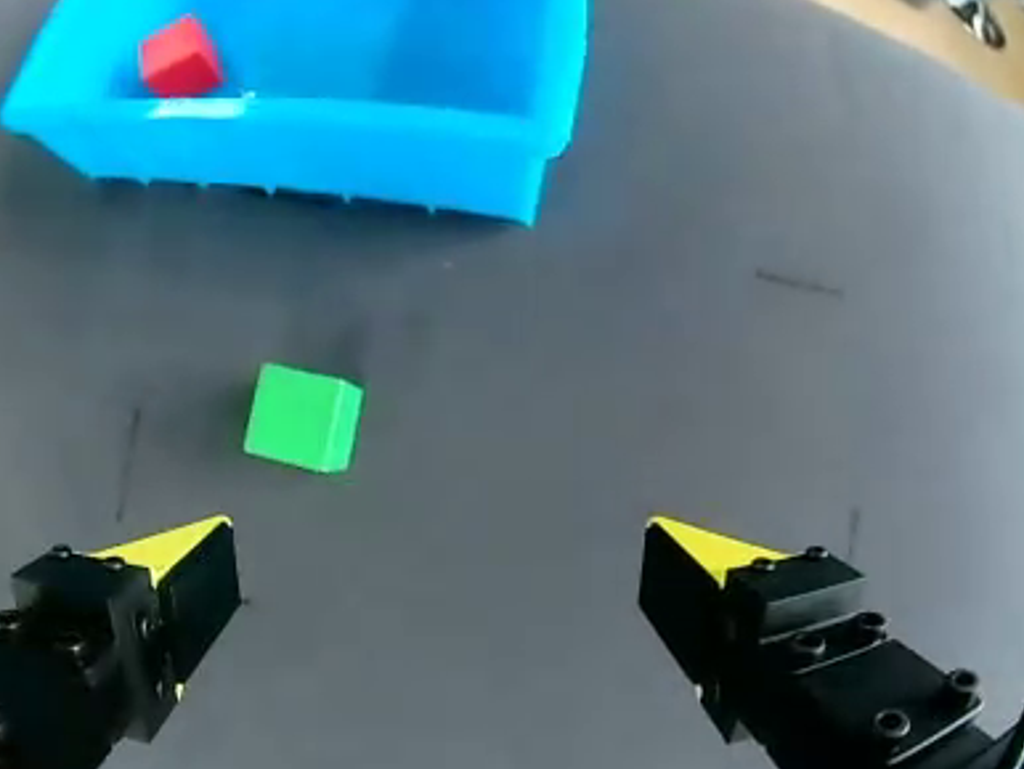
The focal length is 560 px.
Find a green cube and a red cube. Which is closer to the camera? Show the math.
Green cube: at (306, 417), depth ≈ 17.5 cm
Red cube: at (176, 51), depth ≈ 20.8 cm
Depths: 17.5 < 20.8
Answer: green cube
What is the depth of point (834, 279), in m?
0.200
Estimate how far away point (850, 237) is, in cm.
20.3
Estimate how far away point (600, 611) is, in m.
0.181
